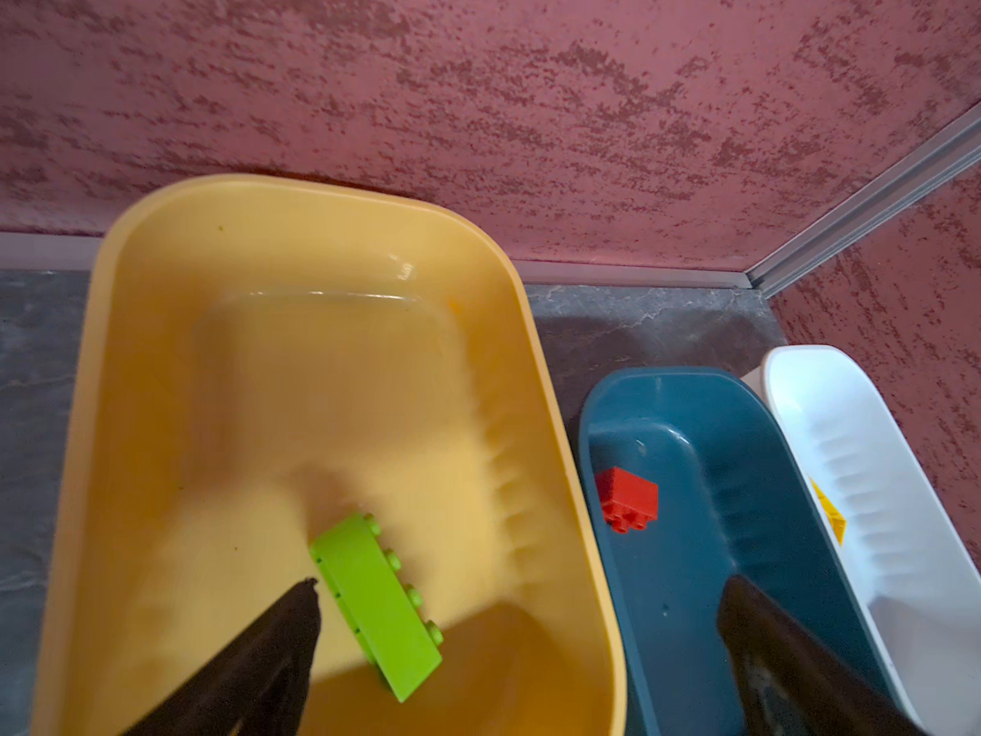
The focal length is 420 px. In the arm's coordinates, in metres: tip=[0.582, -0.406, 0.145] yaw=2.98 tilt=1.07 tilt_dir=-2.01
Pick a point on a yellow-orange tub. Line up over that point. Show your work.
Yellow-orange tub: at (125, 414)
Going straight down, the gripper lands at: (418, 617)
Gap right in the image ≈ -0.107 m
Gap up in the image ≈ 0.055 m
Image right, in the arm's axes = (cos(yaw), sin(yaw)) = (cos(2.98), sin(2.98)) = (-0.987, 0.161)
Image up, in the arm's axes = (-sin(yaw), cos(yaw)) = (-0.161, -0.987)
Move = gap right * image right + gap up * image up = -0.107 * (-0.987, 0.161) + 0.055 * (-0.161, -0.987) = (0.097, -0.072) m
Target = tip + move = (0.582, -0.406) + (0.097, -0.072) = (0.679, -0.478) m
Length of the move = sqrt(0.097^2 + (-0.072)^2) = 0.121 m
Lined up before the move (within 0.02 m)? 0.121 >= 0.02, so no
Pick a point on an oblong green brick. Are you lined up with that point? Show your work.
Oblong green brick: at (375, 605)
Going straight down, the gripper lands at: (418, 617)
Gap right in the image ≈ -0.016 m
Gap up in the image ≈ 0.004 m
Image right, in the arm's axes = (cos(yaw), sin(yaw)) = (cos(2.98), sin(2.98)) = (-0.987, 0.161)
Image up, in the arm's axes = (-sin(yaw), cos(yaw)) = (-0.161, -0.987)
Move = gap right * image right + gap up * image up = -0.016 * (-0.987, 0.161) + 0.004 * (-0.161, -0.987) = (0.015, -0.007) m
Target = tip + move = (0.582, -0.406) + (0.015, -0.007) = (0.597, -0.413) m
Length of the move = sqrt(0.015^2 + (-0.007)^2) = 0.017 m
Lined up (within 0.02 m)? 0.017 < 0.02, so yes
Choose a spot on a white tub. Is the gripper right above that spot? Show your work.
White tub: at (878, 511)
Going straight down, the gripper lands at: (418, 617)
Gap right in the image ≈ 0.390 m
Gap up in the image ≈ 0.073 m
Image right, in the arm's axes = (cos(yaw), sin(yaw)) = (cos(2.98), sin(2.98)) = (-0.987, 0.161)
Image up, in the arm's axes = (-sin(yaw), cos(yaw)) = (-0.161, -0.987)
Move = gap right * image right + gap up * image up = 0.390 * (-0.987, 0.161) + 0.073 * (-0.161, -0.987) = (-0.397, -0.009) m
Target = tip + move = (0.582, -0.406) + (-0.397, -0.009) = (0.185, -0.415) m
Length of the move = sqrt((-0.397)^2 + (-0.009)^2) = 0.397 m
Lined up (within 0.02 m)? 0.397 >= 0.02, so no
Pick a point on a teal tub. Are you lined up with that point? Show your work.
Teal tub: at (763, 511)
Going straight down, the gripper lands at: (418, 617)
Gap right in the image ≈ 0.221 m
Gap up in the image ≈ 0.056 m
Image right, in the arm's axes = (cos(yaw), sin(yaw)) = (cos(2.98), sin(2.98)) = (-0.987, 0.161)
Image up, in the arm's axes = (-sin(yaw), cos(yaw)) = (-0.161, -0.987)
Move = gap right * image right + gap up * image up = 0.221 * (-0.987, 0.161) + 0.056 * (-0.161, -0.987) = (-0.227, -0.020) m
Target = tip + move = (0.582, -0.406) + (-0.227, -0.020) = (0.355, -0.426) m
Length of the move = sqrt((-0.227)^2 + (-0.020)^2) = 0.228 m
Lined up (within 0.02 m)? 0.228 >= 0.02, so no
